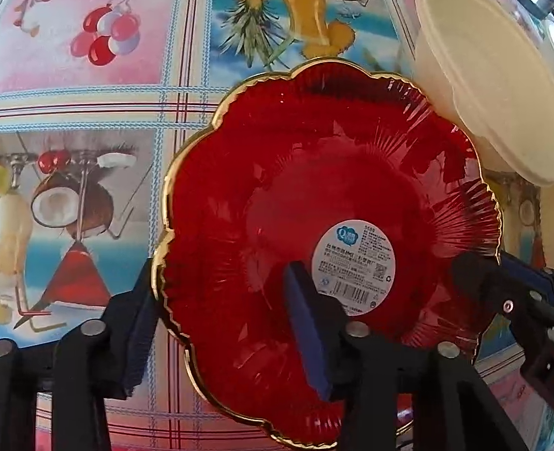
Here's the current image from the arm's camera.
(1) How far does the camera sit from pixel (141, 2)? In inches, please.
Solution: roughly 5.3 in
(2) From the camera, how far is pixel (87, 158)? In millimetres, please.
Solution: roughly 118 mm
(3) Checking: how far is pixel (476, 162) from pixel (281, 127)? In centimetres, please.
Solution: roughly 9.6 cm
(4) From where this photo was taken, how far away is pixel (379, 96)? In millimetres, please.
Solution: roughly 125 mm
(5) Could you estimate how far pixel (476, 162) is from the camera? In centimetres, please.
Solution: roughly 13.0 cm
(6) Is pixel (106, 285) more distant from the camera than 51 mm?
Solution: yep
